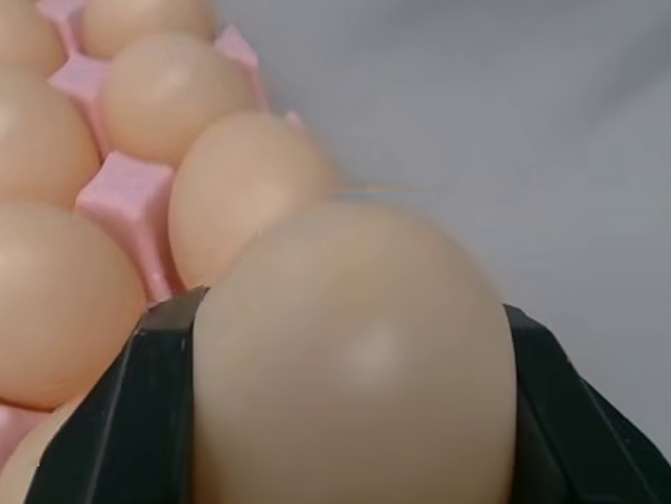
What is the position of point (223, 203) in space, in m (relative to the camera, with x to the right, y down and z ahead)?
(-0.022, -0.010, 0.132)

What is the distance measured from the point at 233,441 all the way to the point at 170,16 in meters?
0.152

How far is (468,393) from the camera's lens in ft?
0.219

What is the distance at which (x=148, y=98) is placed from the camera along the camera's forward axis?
15.6 centimetres

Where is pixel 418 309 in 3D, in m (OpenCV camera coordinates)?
(0.008, 0.006, 0.068)

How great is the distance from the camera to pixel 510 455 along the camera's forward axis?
0.069 meters

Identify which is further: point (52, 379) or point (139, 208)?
point (139, 208)

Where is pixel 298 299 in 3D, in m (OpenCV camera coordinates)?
(-0.004, 0.005, 0.067)

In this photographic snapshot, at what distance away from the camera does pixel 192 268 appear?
0.134m

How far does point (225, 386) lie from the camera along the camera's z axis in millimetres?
65

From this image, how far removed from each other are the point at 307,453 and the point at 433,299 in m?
0.020

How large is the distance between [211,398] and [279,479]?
0.034 ft

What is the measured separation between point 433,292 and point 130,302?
0.264 feet

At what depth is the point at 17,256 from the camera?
0.118 m

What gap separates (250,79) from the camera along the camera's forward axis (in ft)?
0.608

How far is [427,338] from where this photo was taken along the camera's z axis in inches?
2.62

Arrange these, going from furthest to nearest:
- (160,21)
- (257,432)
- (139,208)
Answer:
(160,21)
(139,208)
(257,432)

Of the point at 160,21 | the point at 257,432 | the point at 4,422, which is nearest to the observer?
the point at 257,432

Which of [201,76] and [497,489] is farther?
[201,76]

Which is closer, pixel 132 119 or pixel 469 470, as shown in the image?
pixel 469 470

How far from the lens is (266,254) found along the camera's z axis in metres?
0.072

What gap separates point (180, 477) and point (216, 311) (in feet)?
0.064
